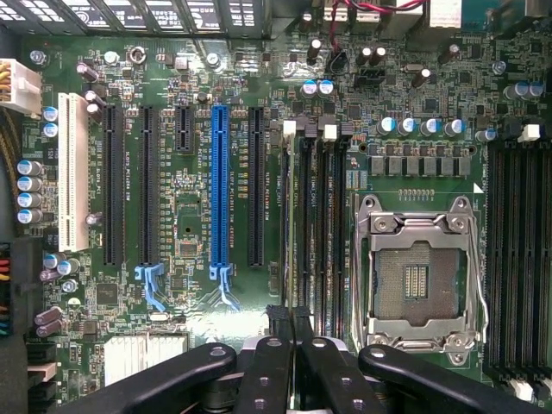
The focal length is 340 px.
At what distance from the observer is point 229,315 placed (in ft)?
0.660

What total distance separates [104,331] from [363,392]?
0.567 ft

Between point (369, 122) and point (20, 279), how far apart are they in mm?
213

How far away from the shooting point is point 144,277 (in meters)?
0.188

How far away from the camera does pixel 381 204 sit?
0.203 meters

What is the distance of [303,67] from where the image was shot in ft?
0.656

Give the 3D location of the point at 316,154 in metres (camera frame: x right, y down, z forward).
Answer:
(0.024, -0.033, 0.199)

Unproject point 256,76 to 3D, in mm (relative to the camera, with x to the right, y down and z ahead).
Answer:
(-11, -79, 199)

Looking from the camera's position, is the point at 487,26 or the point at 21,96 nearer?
the point at 21,96

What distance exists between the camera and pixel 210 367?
3.65 inches

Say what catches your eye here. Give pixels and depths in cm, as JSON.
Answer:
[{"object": "CPU socket", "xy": [416, 279], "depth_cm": 20.2}, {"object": "motherboard", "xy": [194, 216], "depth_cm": 19.9}]

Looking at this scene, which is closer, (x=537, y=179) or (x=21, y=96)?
(x=21, y=96)

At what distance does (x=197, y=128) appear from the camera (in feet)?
0.651

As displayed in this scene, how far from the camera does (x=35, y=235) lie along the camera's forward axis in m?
0.195

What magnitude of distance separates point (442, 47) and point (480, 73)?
0.031 meters

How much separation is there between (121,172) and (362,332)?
0.557ft

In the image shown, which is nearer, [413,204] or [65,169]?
[65,169]

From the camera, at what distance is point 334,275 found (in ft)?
0.658
